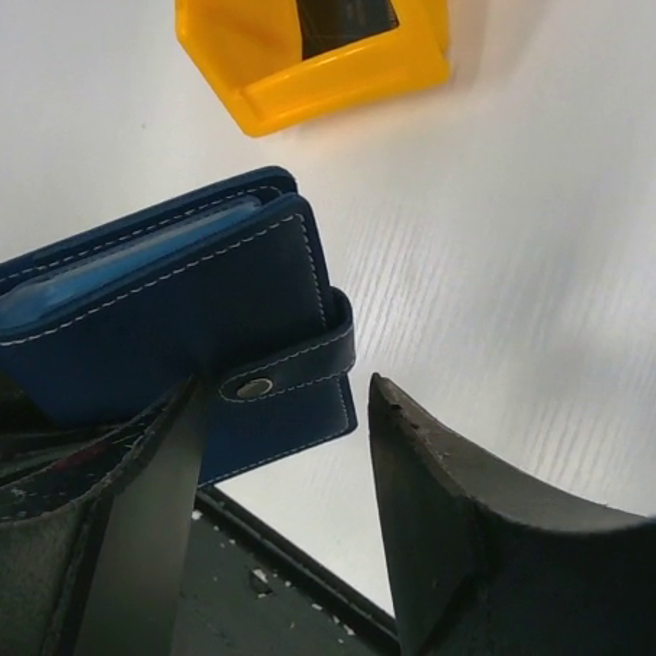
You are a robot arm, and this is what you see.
1. If a grasp were aimed at the exact centre of this view, on which side of the gripper would the card holder at column 205, row 283 be, left or right?
left
2. Which way should the camera pan to bring the card holder at column 205, row 283 to the centre of the view, right or left?
left
